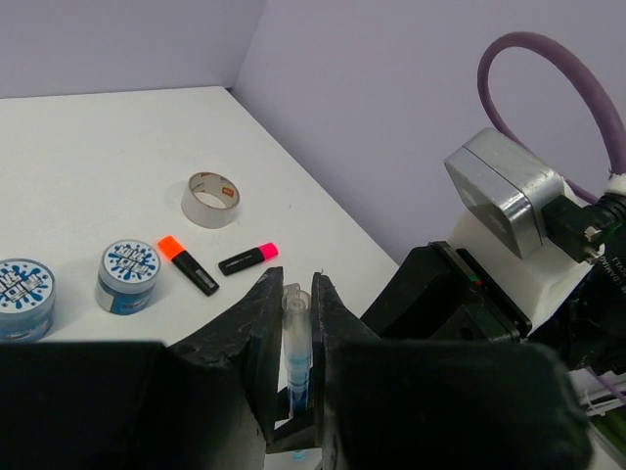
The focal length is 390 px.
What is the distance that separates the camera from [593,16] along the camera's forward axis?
0.527m

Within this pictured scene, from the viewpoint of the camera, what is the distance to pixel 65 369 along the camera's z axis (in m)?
0.033

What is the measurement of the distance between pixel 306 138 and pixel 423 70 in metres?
0.292

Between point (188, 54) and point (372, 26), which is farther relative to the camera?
point (188, 54)

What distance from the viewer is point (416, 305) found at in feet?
0.574

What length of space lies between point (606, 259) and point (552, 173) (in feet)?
0.278

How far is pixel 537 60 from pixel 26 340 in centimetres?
76.3

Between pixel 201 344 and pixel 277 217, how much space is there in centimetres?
62.3

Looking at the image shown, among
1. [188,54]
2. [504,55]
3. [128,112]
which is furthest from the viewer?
[188,54]

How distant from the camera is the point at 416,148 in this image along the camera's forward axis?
73.4 cm

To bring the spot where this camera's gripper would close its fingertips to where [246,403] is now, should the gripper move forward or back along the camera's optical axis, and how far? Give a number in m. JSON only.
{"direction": "back", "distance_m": 0.077}

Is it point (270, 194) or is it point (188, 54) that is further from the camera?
point (188, 54)

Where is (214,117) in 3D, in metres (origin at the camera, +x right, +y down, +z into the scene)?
(-0.204, -0.252, 0.794)

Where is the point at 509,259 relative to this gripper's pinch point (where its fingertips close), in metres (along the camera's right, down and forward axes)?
(0.089, -0.008, 0.011)

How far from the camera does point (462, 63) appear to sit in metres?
0.640

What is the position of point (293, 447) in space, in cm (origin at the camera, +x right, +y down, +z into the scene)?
(-0.9, 9.9, 18.0)

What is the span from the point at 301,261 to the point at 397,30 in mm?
445

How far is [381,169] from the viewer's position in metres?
0.791

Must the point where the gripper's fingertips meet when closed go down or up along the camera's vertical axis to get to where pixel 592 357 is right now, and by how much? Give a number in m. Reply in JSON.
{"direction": "down", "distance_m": 0.048}

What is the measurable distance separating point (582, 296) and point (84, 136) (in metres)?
0.667

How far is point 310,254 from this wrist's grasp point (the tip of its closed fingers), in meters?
0.531

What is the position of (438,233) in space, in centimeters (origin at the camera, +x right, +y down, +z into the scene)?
(25.1, -1.0, 76.6)

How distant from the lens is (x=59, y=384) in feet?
0.106

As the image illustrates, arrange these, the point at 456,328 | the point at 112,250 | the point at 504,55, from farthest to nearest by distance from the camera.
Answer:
the point at 504,55, the point at 112,250, the point at 456,328

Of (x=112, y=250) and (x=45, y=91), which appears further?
(x=45, y=91)

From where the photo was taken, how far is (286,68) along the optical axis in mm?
837

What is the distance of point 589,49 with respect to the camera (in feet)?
1.774
